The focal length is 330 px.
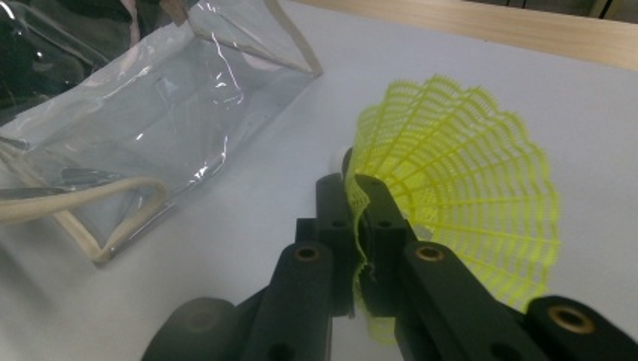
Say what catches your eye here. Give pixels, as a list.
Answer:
- clear bag (173, 113)

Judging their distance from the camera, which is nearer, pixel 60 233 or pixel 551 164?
pixel 551 164

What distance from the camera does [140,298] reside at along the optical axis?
0.209 m

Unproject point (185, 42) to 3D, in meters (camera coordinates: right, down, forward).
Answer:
(-0.163, -0.171, 0.402)

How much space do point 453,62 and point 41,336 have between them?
369mm

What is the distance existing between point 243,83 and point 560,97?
273mm

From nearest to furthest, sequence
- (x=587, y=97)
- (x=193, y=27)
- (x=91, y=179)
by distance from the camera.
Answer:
(x=587, y=97) < (x=91, y=179) < (x=193, y=27)

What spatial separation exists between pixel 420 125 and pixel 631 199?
0.136 meters

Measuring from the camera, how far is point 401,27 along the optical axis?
336mm

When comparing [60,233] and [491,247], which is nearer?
[491,247]

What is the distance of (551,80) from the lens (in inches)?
9.99

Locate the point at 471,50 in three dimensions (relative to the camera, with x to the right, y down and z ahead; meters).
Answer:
(0.139, -0.118, 0.293)

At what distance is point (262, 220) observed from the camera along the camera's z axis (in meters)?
0.228

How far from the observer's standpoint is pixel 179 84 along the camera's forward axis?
34.9 centimetres

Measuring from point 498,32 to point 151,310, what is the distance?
0.399m

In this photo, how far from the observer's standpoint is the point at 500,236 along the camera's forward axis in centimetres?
16.7

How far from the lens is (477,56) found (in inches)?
11.29

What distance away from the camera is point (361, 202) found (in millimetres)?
95
